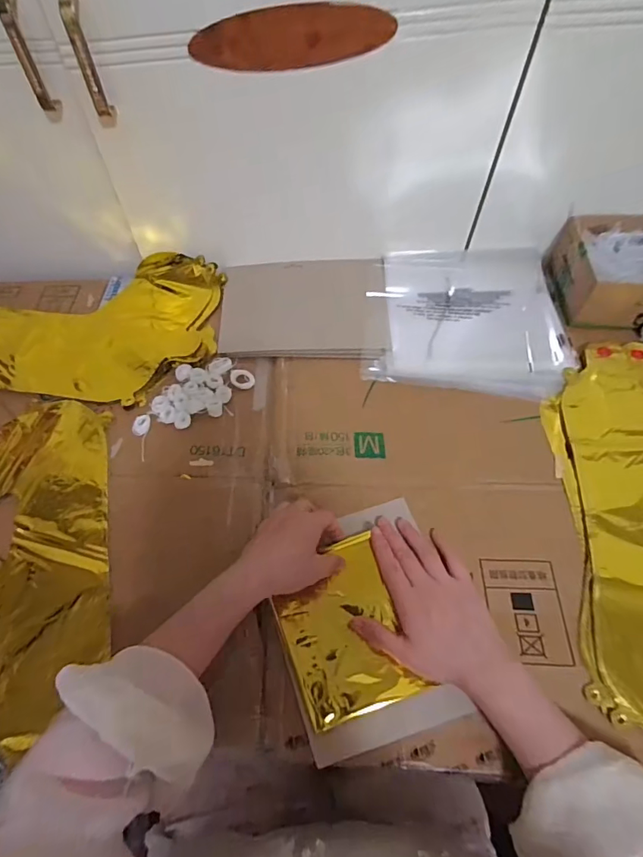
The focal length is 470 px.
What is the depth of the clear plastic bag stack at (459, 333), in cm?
59.4
